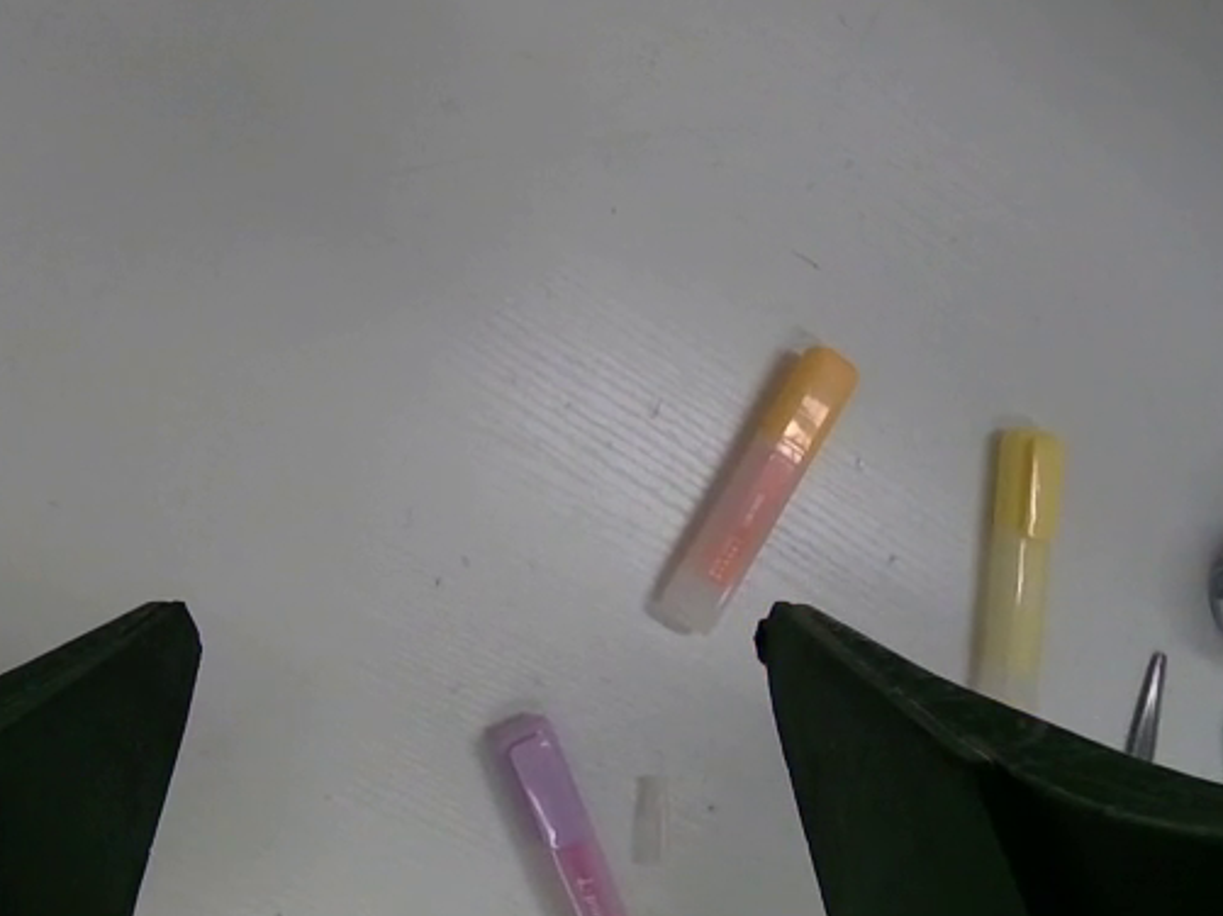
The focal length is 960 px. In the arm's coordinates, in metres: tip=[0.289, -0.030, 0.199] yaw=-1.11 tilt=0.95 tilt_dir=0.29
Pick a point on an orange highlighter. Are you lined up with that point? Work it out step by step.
Orange highlighter: at (739, 517)
Going straight down, the gripper lands at: (372, 585)
Offset right in the picture ≈ 0.132 m
Offset up in the picture ≈ 0.024 m
Picture right, in the arm's axes = (cos(yaw), sin(yaw)) = (cos(-1.11), sin(-1.11)) = (0.445, -0.896)
Picture up, in the arm's axes = (-sin(yaw), cos(yaw)) = (0.896, 0.445)
Move = offset right × picture right + offset up × picture up = 0.132 × (0.445, -0.896) + 0.024 × (0.896, 0.445) = (0.080, -0.108) m
Goal = tip + move = (0.289, -0.030) + (0.080, -0.108) = (0.369, -0.138) m
Length of the move = √(0.080² + (-0.108)²) = 0.134 m
Lined up (within 0.02 m)? 0.134 ≥ 0.02, so no
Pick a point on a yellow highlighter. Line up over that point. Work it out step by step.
Yellow highlighter: at (1026, 515)
Going straight down, the gripper lands at: (372, 585)
Offset right in the picture ≈ 0.257 m
Offset up in the picture ≈ 0.024 m
Picture right, in the arm's axes = (cos(yaw), sin(yaw)) = (cos(-1.11), sin(-1.11)) = (0.445, -0.896)
Picture up, in the arm's axes = (-sin(yaw), cos(yaw)) = (0.896, 0.445)
Move = offset right × picture right + offset up × picture up = 0.257 × (0.445, -0.896) + 0.024 × (0.896, 0.445) = (0.136, -0.220) m
Goal = tip + move = (0.289, -0.030) + (0.136, -0.220) = (0.425, -0.250) m
Length of the move = √(0.136² + (-0.220)²) = 0.259 m
Lined up already (within 0.02 m)? 0.259 ≥ 0.02, so no
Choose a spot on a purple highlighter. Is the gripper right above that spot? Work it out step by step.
Purple highlighter: at (522, 741)
Going straight down, the gripper lands at: (372, 585)
Offset right in the picture ≈ 0.050 m
Offset up in the picture ≈ -0.054 m
Picture right, in the arm's axes = (cos(yaw), sin(yaw)) = (cos(-1.11), sin(-1.11)) = (0.445, -0.896)
Picture up, in the arm's axes = (-sin(yaw), cos(yaw)) = (0.896, 0.445)
Move = offset right × picture right + offset up × picture up = 0.050 × (0.445, -0.896) + (-0.054) × (0.896, 0.445) = (-0.026, -0.069) m
Goal = tip + move = (0.289, -0.030) + (-0.026, -0.069) = (0.263, -0.099) m
Length of the move = √((-0.026)² + (-0.069)²) = 0.074 m
Lined up (within 0.02 m)? 0.074 ≥ 0.02, so no
